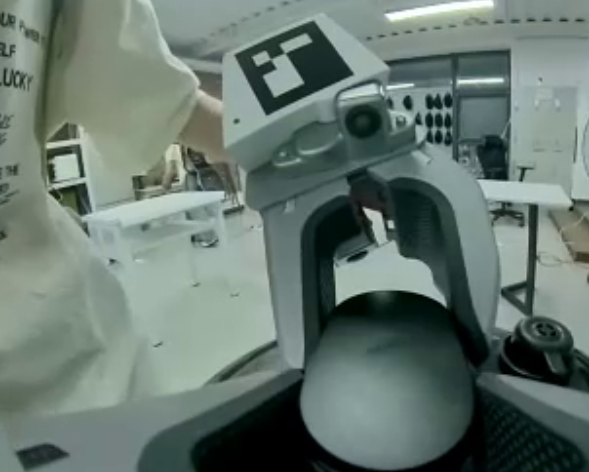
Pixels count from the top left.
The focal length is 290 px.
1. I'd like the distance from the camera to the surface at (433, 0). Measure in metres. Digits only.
2.685
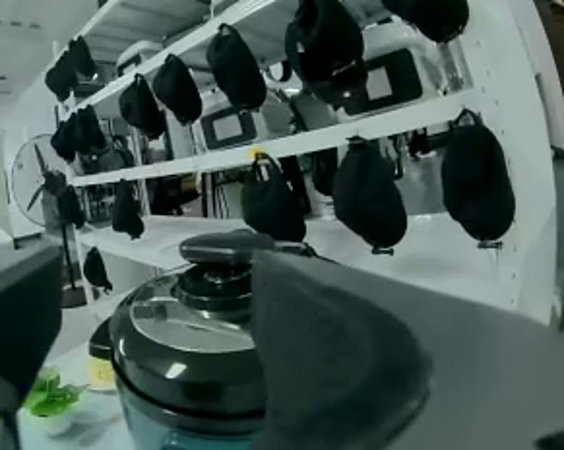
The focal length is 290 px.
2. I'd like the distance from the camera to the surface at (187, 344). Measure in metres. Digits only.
0.233
